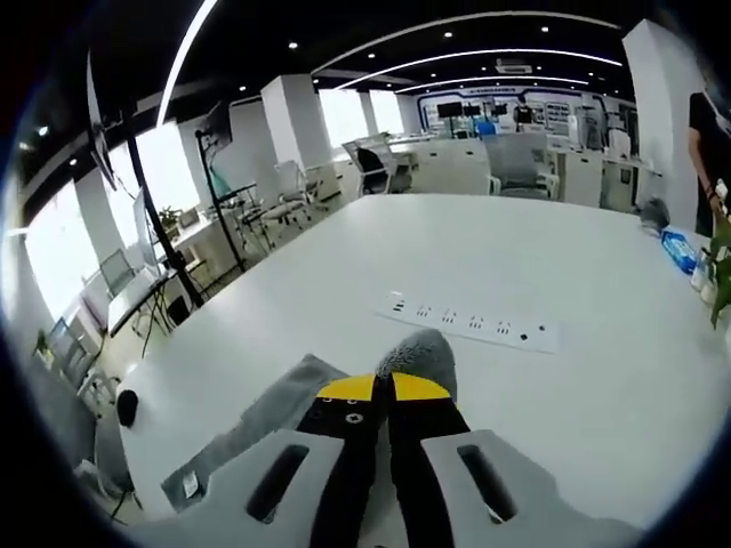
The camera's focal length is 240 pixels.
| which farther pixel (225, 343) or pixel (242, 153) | Pixel (242, 153) |
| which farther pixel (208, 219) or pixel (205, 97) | Pixel (205, 97) |
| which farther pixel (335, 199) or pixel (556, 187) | Pixel (335, 199) |
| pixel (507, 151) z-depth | 1.74 meters |
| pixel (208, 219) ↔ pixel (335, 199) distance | 2.45 meters |
